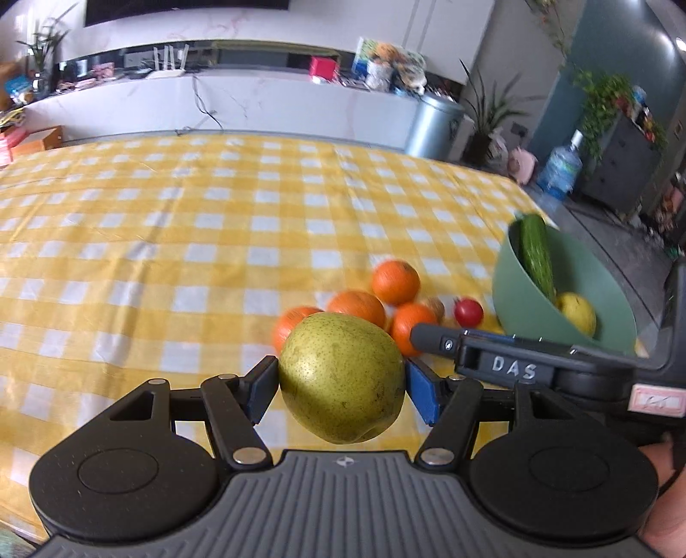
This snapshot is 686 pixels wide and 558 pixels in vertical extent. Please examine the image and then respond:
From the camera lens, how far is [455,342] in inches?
6.58

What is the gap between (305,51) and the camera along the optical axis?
1.49m

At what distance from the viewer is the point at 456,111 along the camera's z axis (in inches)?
55.11

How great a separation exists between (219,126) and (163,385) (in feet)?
5.75

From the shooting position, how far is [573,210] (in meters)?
2.03

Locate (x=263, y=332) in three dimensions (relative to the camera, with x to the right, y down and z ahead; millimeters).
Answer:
(-64, 36, 250)

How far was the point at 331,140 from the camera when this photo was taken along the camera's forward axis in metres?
1.66

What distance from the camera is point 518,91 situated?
5.810 feet

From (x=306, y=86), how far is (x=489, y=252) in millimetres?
1471

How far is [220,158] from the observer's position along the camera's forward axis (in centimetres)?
43.3

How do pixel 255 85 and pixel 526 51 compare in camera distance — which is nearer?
pixel 255 85

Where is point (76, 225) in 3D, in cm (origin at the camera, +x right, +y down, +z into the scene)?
(-31.9, -7.3, 27.5)

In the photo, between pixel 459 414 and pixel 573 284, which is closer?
pixel 459 414

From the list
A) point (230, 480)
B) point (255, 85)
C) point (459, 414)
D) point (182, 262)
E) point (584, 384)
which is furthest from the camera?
point (255, 85)

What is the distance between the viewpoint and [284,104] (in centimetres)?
147.0

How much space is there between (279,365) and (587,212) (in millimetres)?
3063

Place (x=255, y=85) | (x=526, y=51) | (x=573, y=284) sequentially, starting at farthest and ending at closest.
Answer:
(x=526, y=51) > (x=255, y=85) > (x=573, y=284)

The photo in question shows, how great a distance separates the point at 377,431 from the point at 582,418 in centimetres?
8.6

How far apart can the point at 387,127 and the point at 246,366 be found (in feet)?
5.79

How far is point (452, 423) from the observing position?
7.3 centimetres

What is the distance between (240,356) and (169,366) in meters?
0.06

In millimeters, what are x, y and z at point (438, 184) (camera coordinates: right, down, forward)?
(167, -181, 527)

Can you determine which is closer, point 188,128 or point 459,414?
point 459,414
